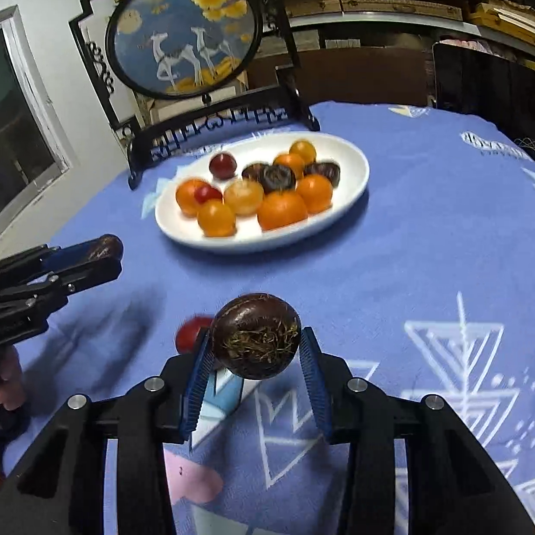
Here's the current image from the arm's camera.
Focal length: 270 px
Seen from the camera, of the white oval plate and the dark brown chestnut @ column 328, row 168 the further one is the dark brown chestnut.
